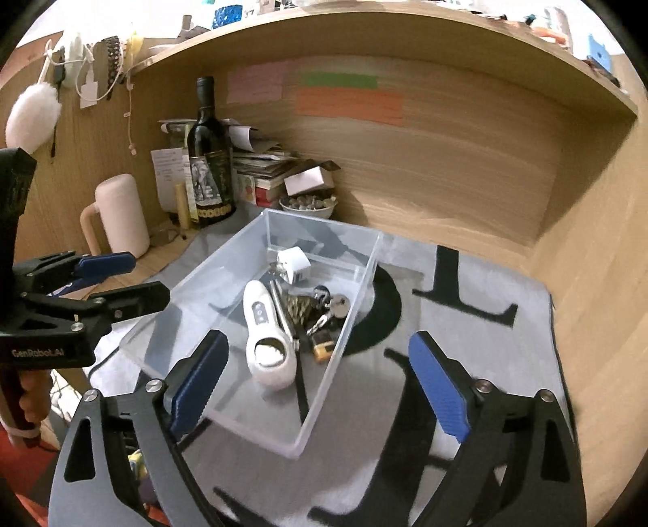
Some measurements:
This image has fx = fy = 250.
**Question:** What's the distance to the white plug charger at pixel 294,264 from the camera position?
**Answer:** 30.5 centimetres

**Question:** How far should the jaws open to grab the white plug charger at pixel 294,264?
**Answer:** 3.4 centimetres

